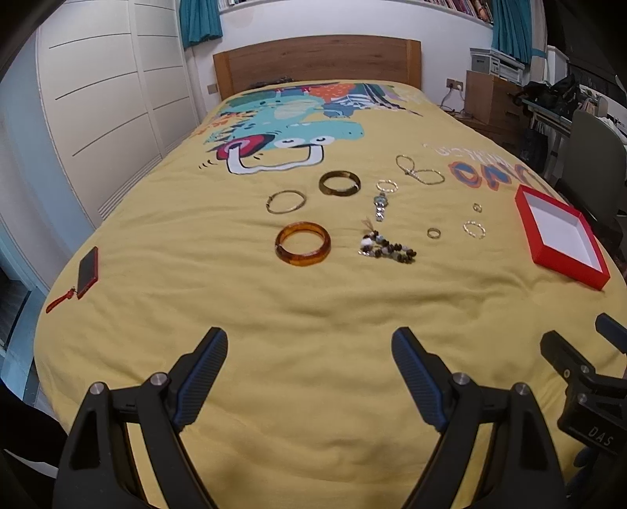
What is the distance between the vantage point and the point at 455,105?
144.7 cm

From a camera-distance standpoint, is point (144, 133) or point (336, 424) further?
point (144, 133)

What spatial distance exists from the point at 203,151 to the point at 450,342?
856 millimetres

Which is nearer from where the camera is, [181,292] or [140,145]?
[181,292]

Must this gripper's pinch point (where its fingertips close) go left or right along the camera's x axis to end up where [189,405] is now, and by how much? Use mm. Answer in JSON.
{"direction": "left", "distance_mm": 42}

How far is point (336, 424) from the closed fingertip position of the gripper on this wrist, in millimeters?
114

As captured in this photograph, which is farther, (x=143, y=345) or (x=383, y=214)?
(x=383, y=214)

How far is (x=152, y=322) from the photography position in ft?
0.866

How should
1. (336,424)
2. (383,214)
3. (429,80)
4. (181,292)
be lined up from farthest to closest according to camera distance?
(429,80), (383,214), (181,292), (336,424)

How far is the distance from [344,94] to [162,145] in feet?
3.845

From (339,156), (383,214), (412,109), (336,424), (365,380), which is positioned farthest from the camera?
(412,109)

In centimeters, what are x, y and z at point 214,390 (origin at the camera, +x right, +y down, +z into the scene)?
(-9.6, 12.6, 20.3)

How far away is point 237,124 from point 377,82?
38.50 inches

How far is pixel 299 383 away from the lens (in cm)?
20.6

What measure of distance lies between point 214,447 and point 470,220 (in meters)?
0.451

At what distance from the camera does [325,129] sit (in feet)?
2.217

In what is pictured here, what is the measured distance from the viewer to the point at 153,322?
26.4 cm

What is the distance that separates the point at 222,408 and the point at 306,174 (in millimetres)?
423

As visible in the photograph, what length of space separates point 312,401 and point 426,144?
677mm

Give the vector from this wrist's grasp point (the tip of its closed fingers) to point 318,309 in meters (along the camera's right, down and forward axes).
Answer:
(0.009, 0.015, 0.131)

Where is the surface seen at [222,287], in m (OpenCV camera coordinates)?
(-0.112, 0.030, 0.294)

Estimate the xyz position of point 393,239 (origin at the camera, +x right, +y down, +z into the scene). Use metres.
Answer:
(0.114, -0.034, 0.316)

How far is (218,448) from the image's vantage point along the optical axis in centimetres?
15.7

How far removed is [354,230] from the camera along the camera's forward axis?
1.105ft

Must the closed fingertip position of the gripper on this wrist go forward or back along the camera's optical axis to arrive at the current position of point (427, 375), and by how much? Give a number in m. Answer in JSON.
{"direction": "back", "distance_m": 0.058}

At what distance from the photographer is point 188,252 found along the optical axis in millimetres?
347

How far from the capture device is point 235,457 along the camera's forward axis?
0.152 metres
